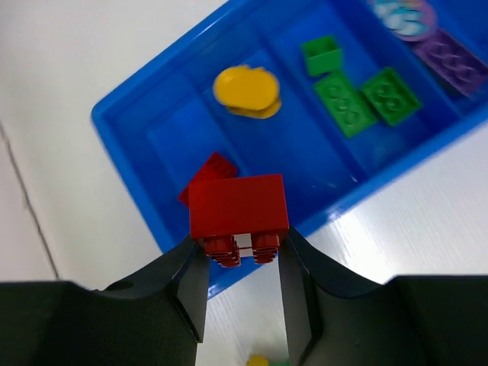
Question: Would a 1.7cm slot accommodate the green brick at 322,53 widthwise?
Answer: No

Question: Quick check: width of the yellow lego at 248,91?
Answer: Somewhere near 5cm.

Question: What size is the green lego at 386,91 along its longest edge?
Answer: Maybe 5cm.

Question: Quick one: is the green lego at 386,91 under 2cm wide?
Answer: No

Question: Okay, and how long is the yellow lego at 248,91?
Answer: Roughly 6cm.

